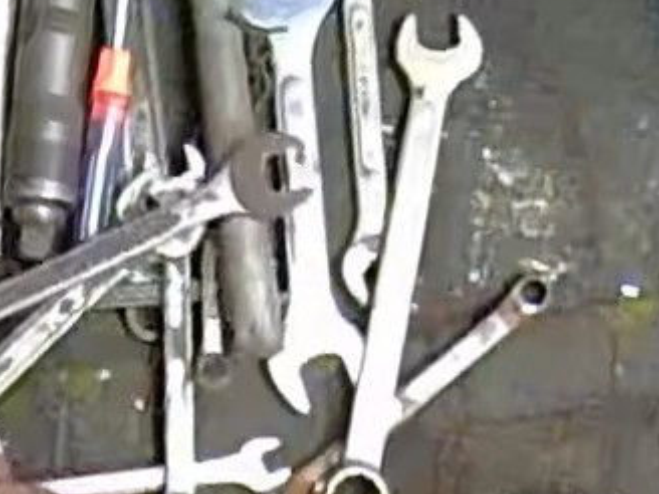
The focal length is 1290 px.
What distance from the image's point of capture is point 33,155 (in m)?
0.530

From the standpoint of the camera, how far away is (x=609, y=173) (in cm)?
58.8

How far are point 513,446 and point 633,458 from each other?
0.051 metres

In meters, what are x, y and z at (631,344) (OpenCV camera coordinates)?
(0.125, 0.040, 0.575)

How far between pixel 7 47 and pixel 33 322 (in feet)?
0.390

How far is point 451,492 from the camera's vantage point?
541mm

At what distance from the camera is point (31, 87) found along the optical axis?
1.746 ft

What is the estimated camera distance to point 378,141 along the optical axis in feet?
1.870

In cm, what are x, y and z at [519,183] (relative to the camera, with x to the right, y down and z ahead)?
(8.0, -2.8, 57.9)

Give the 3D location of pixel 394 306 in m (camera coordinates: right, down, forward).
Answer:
(0.026, 0.025, 0.555)

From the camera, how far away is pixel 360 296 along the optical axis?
0.554m

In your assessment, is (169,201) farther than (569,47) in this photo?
No

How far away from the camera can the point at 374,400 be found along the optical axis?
1.786ft

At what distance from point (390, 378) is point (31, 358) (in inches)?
5.84

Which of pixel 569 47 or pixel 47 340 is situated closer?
pixel 47 340

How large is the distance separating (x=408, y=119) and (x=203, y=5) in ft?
0.335

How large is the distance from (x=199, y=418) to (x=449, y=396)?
0.339 ft

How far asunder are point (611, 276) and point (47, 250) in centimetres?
24.1

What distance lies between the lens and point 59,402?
1.727 feet

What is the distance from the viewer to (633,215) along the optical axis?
23.06 inches
